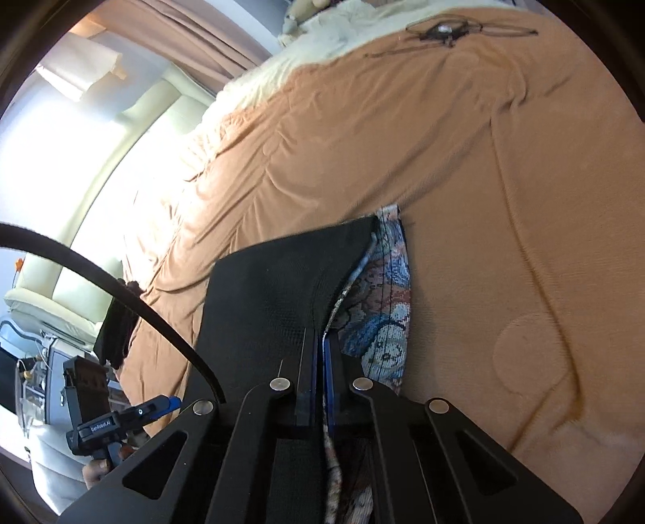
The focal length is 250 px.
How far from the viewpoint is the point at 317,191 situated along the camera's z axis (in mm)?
322

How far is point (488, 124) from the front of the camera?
19.9 centimetres

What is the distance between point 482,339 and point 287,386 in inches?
5.33

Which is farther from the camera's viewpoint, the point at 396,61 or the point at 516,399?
the point at 396,61

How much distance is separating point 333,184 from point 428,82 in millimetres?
229

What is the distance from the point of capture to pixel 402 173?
0.246m

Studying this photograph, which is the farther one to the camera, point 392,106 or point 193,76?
point 193,76

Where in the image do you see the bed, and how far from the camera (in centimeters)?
(483, 181), 18.5 centimeters

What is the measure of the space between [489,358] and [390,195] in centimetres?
17.9

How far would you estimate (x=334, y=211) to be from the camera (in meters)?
0.286

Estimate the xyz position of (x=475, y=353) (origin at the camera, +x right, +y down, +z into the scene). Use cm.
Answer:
(10.4, 5.5, 14.2)

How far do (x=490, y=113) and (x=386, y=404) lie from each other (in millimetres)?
310

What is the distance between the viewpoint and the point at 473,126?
0.692ft

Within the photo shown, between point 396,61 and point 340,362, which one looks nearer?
point 340,362

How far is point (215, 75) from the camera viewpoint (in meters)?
1.140

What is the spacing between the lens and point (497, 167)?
180 mm

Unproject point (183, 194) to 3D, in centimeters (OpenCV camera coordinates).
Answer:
(-53.0, -30.1, 86.9)

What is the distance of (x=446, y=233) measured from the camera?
19.2 centimetres
